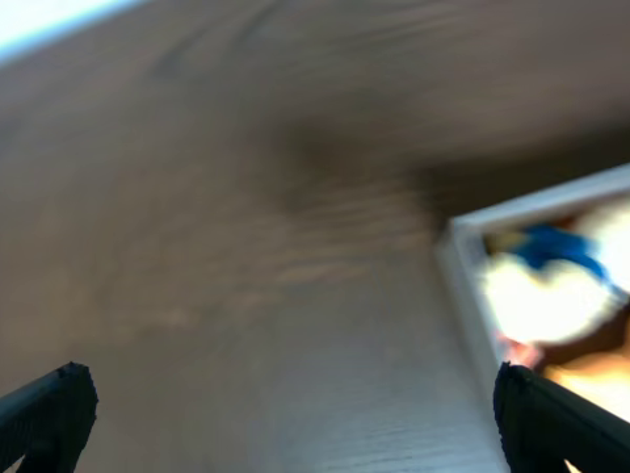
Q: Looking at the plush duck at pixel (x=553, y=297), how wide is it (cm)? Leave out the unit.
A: 8
